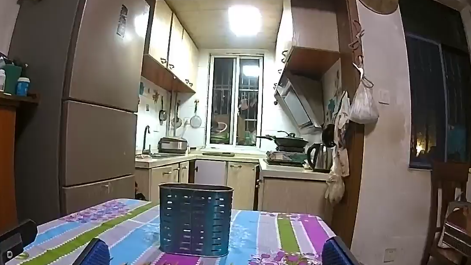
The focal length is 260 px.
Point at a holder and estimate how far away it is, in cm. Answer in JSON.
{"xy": [195, 218], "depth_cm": 51.8}
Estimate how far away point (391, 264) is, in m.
1.367
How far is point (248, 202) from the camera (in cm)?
320.0
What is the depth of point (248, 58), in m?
3.677
